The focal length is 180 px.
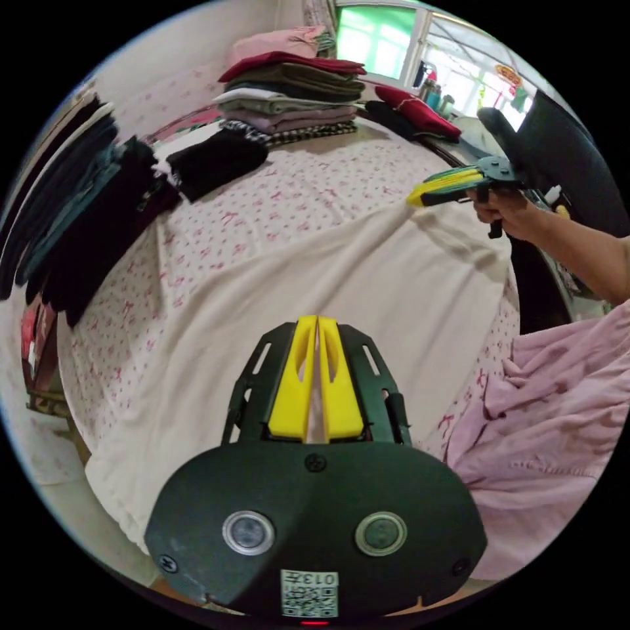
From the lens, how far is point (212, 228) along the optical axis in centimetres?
27.6

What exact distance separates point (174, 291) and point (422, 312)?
14.85 inches

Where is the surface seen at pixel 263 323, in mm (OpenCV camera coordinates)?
(-69, 3, 227)

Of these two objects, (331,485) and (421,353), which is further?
(421,353)

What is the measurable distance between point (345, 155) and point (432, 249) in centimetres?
35.1

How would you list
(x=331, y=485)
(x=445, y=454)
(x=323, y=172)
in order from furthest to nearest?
(x=323, y=172) > (x=445, y=454) > (x=331, y=485)

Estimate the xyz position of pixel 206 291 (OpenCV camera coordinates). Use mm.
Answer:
(-162, -44, 238)

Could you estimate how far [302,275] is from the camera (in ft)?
0.829

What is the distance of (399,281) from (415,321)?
0.063m

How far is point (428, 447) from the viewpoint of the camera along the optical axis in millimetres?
194

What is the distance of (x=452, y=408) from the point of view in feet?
0.686

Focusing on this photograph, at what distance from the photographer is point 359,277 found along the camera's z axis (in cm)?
25.1

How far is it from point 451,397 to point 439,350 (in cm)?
7.3

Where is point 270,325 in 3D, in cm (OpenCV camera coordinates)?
(-5.9, 0.6, 22.7)

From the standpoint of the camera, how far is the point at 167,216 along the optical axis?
283 mm

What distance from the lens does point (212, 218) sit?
28.3 centimetres

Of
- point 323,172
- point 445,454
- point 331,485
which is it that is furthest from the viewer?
point 323,172

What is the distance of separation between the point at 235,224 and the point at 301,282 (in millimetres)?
171

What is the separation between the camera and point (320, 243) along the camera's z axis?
27.3cm

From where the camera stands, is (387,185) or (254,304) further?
(387,185)

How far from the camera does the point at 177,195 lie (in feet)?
0.931

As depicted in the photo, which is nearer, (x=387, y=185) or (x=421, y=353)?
(x=421, y=353)

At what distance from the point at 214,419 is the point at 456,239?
20.57 inches
